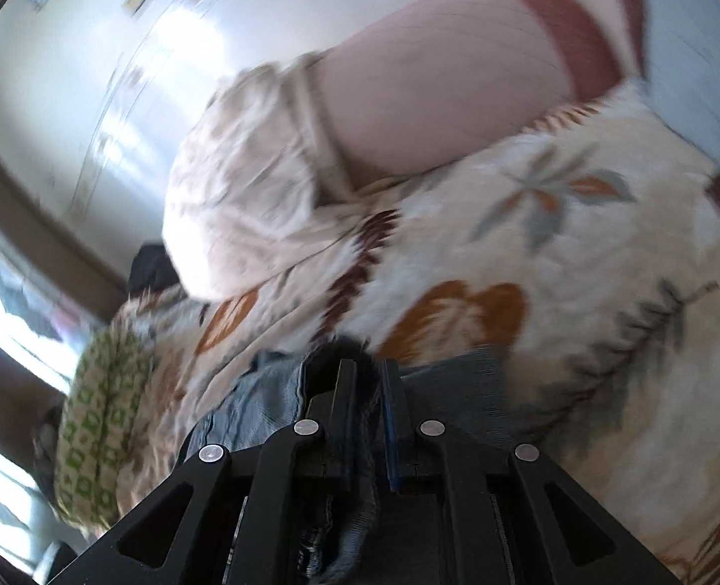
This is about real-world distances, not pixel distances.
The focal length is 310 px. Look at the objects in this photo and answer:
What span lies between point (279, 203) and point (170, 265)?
405mm

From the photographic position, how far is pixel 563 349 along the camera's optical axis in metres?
0.161

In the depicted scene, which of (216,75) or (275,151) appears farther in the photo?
(216,75)

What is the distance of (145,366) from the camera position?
55.6 cm

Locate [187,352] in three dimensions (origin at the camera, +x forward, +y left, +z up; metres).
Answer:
(0.485, 0.311, -0.109)

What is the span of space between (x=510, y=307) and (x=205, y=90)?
783 millimetres

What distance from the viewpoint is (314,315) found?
327mm

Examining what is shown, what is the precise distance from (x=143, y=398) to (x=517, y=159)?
0.761 meters

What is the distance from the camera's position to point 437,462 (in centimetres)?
6.7

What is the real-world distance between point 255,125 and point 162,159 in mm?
581

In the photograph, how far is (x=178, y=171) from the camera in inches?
18.24

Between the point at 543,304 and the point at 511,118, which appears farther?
the point at 511,118

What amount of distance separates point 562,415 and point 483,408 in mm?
53

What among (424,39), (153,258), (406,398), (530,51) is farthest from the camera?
(153,258)

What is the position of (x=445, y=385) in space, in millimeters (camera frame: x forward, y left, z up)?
(162, -47, -52)

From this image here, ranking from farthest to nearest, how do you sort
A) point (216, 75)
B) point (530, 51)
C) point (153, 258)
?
point (153, 258) > point (216, 75) > point (530, 51)

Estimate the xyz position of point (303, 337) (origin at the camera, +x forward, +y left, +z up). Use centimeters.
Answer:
(31.9, 6.0, -4.7)

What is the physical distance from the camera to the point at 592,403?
0.430 ft

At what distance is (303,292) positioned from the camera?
37.1 cm

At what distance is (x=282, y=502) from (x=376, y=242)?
0.987 ft

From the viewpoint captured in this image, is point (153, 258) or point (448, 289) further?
point (153, 258)

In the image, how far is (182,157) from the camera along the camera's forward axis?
1.487ft

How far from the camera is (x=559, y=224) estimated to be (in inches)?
8.21
